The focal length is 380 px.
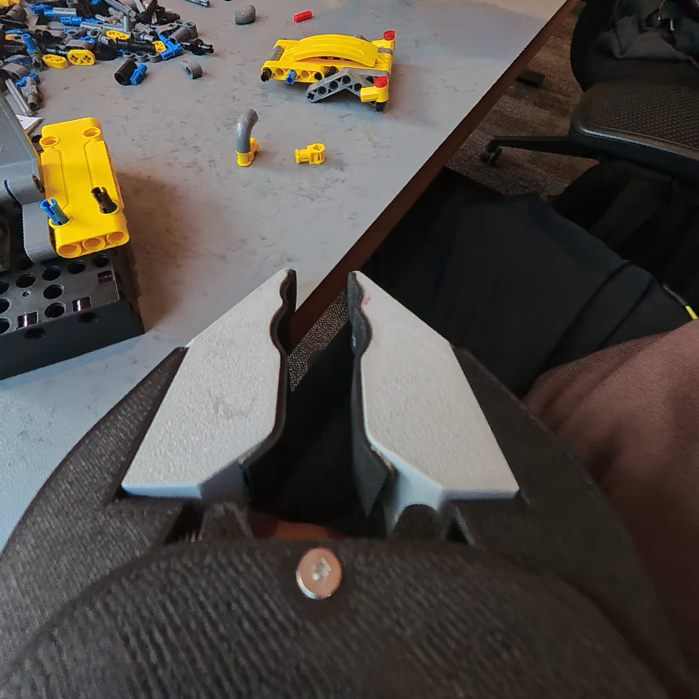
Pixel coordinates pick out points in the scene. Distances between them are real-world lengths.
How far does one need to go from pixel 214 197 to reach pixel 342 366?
0.350 feet

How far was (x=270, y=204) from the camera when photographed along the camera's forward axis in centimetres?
18.0

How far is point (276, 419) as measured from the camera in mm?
77

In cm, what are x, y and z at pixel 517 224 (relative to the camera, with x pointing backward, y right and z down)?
(-30.4, 13.4, -10.4)

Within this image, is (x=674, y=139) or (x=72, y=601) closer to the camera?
(x=72, y=601)

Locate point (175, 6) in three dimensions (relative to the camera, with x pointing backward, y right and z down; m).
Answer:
(-0.261, -0.139, -0.274)

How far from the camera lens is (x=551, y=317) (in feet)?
0.895

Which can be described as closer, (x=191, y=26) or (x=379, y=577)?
(x=379, y=577)

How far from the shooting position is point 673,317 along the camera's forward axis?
11.28 inches

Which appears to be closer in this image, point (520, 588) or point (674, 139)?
point (520, 588)

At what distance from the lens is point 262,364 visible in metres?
0.089

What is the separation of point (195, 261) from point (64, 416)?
77 mm

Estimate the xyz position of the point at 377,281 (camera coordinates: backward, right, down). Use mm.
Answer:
(-328, 23, -62)

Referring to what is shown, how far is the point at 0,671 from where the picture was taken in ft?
0.151

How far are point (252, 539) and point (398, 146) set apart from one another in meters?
0.216

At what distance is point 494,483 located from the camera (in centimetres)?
6.9

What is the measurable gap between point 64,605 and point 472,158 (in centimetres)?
146.6

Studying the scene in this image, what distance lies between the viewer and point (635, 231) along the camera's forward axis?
0.664 metres

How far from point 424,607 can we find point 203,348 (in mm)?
69

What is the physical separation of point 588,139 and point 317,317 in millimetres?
227

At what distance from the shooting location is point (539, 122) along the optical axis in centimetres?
136.1
